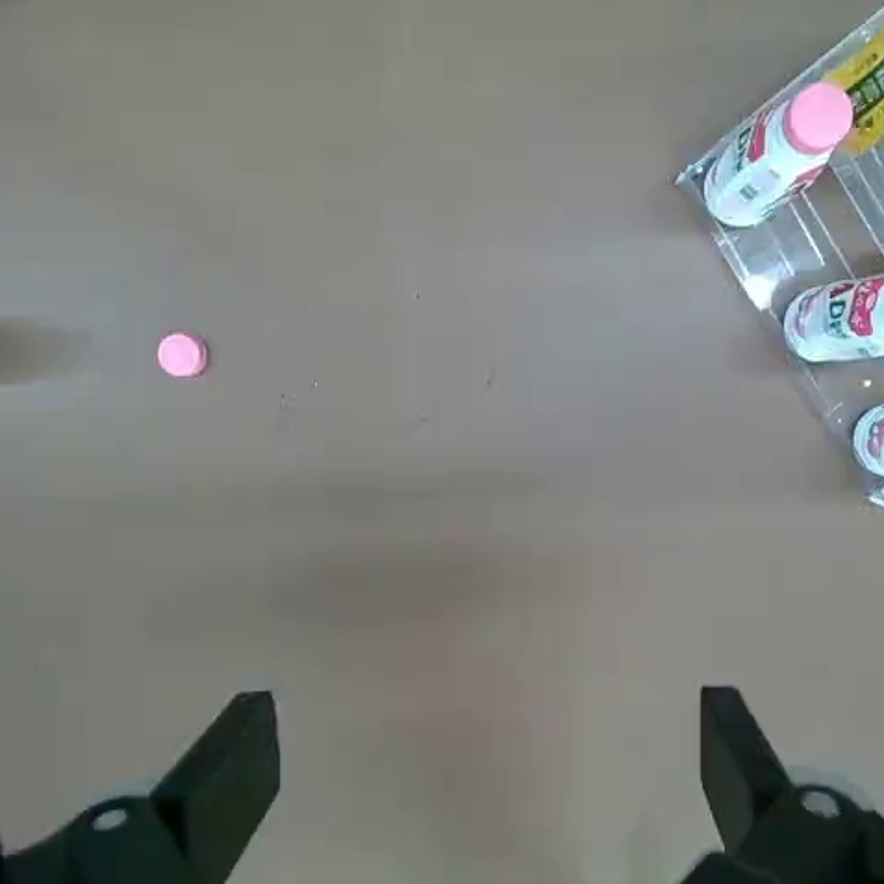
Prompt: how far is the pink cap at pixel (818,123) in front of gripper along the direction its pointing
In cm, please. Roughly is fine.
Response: 32 cm

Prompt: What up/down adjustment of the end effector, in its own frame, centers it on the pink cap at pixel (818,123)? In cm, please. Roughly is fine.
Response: Up: 22 cm

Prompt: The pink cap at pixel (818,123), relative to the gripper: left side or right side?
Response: Right

